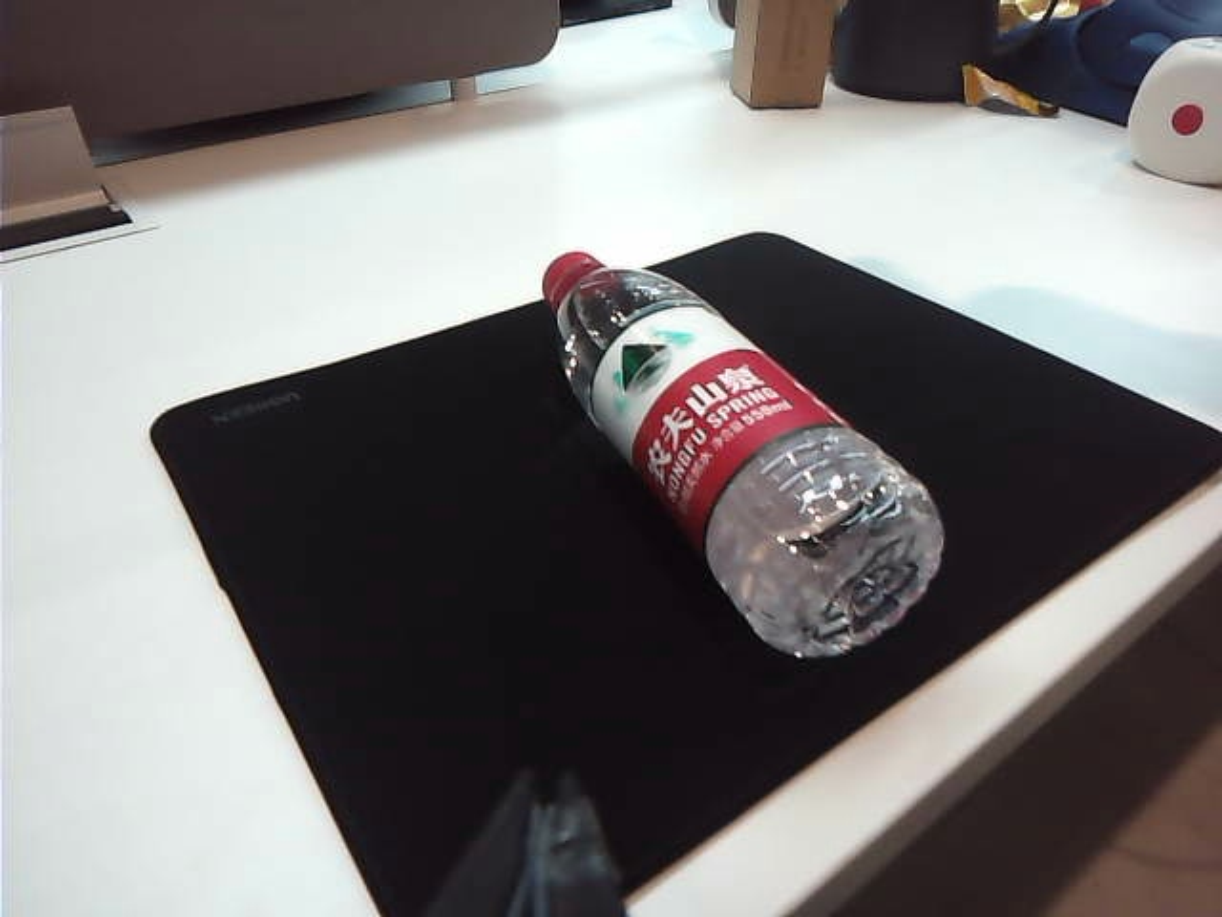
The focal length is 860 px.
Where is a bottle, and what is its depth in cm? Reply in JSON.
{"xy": [816, 533], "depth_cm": 23.2}
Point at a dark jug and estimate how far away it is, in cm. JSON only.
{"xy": [898, 48], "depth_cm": 76.7}
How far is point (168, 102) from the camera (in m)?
0.644
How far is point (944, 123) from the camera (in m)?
0.727
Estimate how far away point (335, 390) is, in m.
0.387
